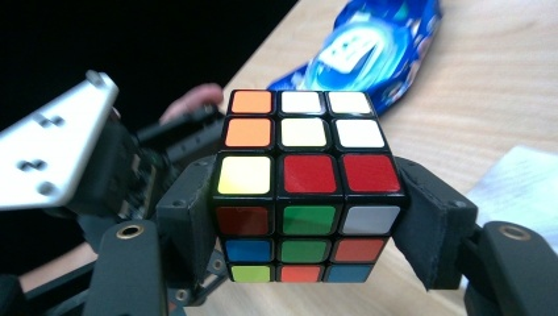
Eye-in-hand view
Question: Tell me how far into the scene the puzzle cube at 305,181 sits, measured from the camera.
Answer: Approximately 85 millimeters

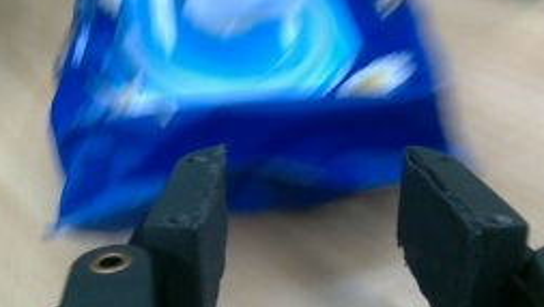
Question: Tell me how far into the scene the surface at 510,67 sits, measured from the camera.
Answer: Approximately 180 millimeters

